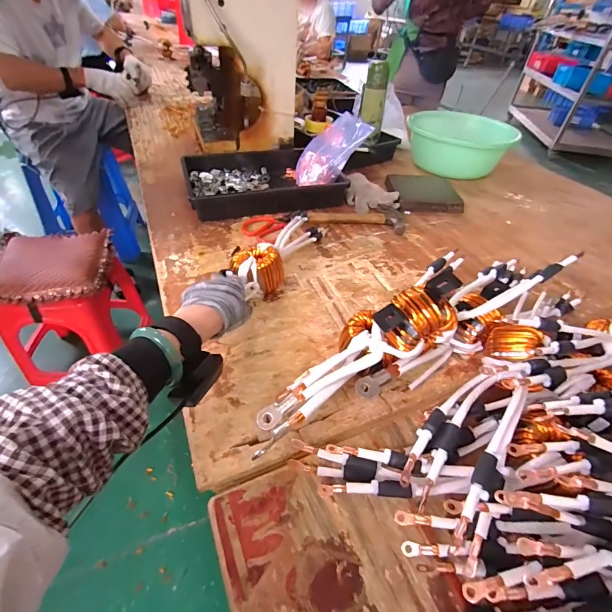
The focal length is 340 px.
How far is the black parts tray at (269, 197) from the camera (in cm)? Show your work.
Endpoints: (187, 189), (345, 178)
Actual span ~ 40.5 cm
Span in pixels = sqrt((345 - 187)**2 + (189 - 178)**2) = 158 px
Distance from the camera = focal length * actual span / span in pixels = 340 * 40.5 / 158 = 87.2 cm
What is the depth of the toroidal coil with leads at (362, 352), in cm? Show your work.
Endpoints: (257, 419), (448, 300)
Actual span ~ 26.8 cm
Span in pixels = sqrt((448 - 257)**2 + (419 - 300)**2) = 225 px
Distance from the camera = focal length * actual span / span in pixels = 340 * 26.8 / 225 = 40.5 cm
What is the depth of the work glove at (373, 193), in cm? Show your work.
Endpoints: (346, 194), (399, 194)
Actual span ~ 13.2 cm
Span in pixels = 399 - 346 = 53 px
Distance from the camera = focal length * actual span / span in pixels = 340 * 13.2 / 53 = 84.7 cm
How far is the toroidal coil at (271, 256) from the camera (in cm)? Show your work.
Endpoints: (305, 216), (246, 287)
Actual span ~ 16.9 cm
Span in pixels = sqrt((305 - 246)**2 + (287 - 216)**2) = 92 px
Distance from the camera = focal length * actual span / span in pixels = 340 * 16.9 / 92 = 62.5 cm
